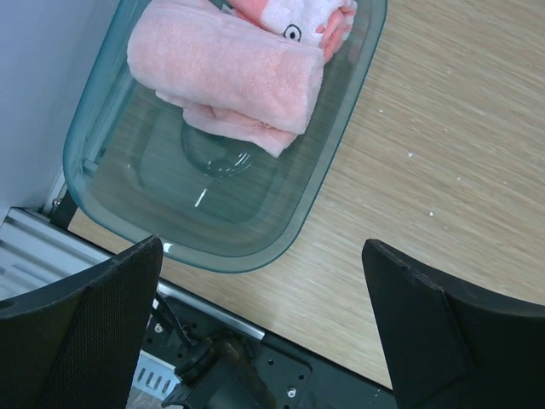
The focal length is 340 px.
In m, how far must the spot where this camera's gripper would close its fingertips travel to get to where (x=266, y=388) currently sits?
0.204

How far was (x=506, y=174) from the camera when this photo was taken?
402 millimetres

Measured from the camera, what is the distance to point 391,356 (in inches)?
4.71

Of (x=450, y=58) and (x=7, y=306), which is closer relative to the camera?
(x=7, y=306)

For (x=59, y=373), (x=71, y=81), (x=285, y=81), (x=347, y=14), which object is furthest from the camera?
(x=71, y=81)

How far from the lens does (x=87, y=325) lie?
0.087 meters

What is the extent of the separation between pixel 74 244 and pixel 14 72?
7.74 inches

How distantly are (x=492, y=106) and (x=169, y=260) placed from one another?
1.430ft

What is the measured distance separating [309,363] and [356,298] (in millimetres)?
96

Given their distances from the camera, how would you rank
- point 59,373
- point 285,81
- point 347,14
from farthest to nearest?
point 347,14, point 285,81, point 59,373

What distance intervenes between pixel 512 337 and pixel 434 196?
1.228ft

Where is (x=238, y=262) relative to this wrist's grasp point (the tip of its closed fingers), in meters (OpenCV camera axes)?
(-0.030, 0.037, 0.177)

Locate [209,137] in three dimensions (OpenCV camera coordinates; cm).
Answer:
(-7.8, -8.3, 40.4)

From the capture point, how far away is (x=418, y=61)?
40.4 centimetres

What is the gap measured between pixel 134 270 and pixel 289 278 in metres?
0.300

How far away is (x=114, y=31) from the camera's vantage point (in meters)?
0.328

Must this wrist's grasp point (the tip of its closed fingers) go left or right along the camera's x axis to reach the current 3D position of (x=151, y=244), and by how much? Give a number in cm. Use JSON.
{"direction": "left", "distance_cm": 4.7}

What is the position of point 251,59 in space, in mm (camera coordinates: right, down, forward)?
(-20, -136, 308)

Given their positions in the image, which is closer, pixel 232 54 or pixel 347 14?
pixel 232 54

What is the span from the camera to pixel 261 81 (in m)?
0.310

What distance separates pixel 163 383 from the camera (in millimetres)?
400

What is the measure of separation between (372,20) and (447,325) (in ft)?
1.090

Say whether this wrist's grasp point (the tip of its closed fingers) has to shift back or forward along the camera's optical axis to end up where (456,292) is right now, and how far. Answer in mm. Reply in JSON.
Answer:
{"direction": "back", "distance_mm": 63}

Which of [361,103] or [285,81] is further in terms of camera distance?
[361,103]

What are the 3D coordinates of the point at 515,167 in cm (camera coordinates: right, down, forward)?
(29.4, -4.7, 40.1)

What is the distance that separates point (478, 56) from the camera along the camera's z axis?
15.87 inches

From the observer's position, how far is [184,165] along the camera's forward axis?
405 mm
